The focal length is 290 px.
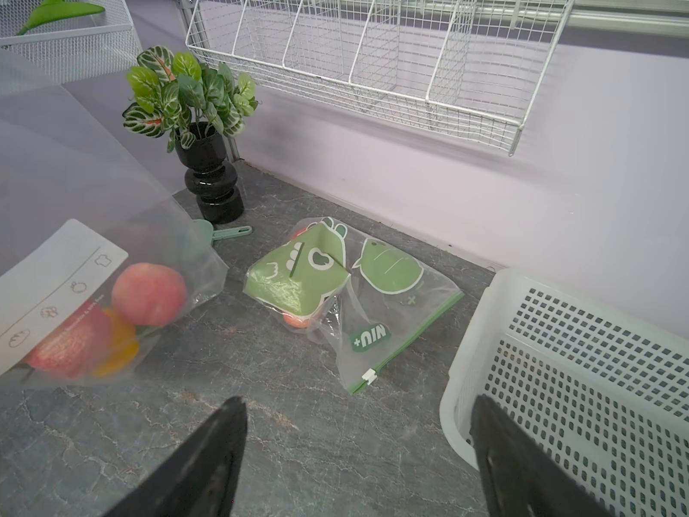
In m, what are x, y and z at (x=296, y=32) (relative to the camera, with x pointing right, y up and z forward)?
(-0.091, 0.402, 0.547)

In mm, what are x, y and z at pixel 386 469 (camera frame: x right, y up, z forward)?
(51, -236, 351)

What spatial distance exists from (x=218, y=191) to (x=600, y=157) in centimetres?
66.7

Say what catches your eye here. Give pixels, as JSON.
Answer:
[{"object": "pink-red peach", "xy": [148, 294]}]

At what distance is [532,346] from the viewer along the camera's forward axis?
43.9 cm

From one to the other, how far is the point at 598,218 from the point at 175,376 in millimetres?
664

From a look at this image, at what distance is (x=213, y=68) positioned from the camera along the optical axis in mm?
524

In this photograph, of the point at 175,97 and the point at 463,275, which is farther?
the point at 463,275

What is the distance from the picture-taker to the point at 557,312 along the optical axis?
15.96 inches

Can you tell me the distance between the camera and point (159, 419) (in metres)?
0.40

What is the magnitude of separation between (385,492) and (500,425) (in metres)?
0.33

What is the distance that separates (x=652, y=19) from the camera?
282mm

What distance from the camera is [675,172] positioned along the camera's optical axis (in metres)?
0.34

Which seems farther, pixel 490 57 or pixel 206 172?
pixel 206 172

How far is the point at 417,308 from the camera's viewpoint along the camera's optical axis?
1.369 feet

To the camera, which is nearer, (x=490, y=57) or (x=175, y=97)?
(x=490, y=57)

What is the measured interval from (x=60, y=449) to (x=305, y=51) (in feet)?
2.21

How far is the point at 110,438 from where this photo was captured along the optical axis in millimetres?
382
